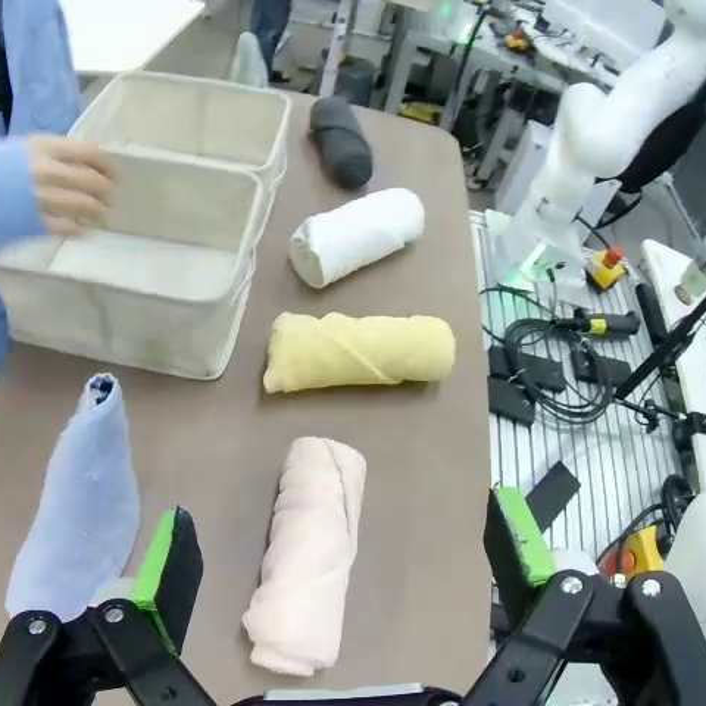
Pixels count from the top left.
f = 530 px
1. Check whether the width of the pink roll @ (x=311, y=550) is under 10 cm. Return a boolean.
True
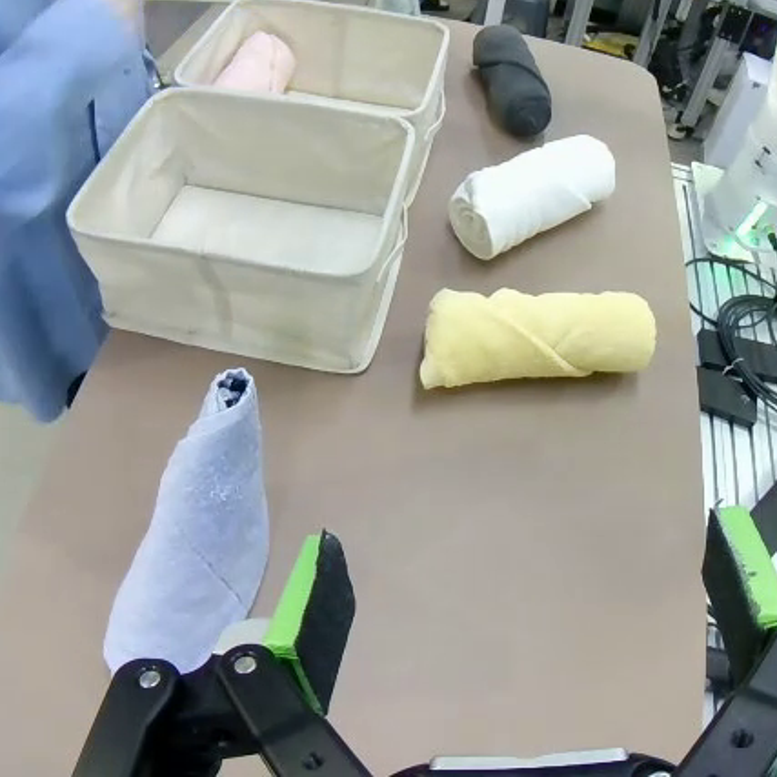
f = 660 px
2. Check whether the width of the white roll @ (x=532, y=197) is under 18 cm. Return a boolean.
True
